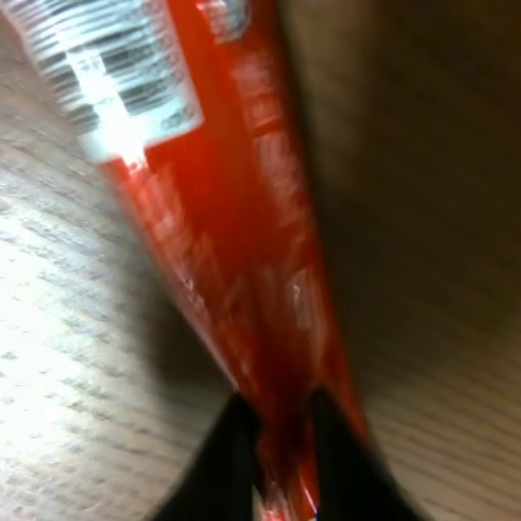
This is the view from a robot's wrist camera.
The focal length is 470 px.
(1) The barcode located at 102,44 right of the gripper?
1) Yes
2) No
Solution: 2) No
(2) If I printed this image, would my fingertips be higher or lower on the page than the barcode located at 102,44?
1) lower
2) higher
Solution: 1) lower
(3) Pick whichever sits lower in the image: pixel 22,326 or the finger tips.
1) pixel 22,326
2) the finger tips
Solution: 2) the finger tips
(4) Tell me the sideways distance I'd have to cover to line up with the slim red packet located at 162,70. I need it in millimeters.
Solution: left: 15 millimeters
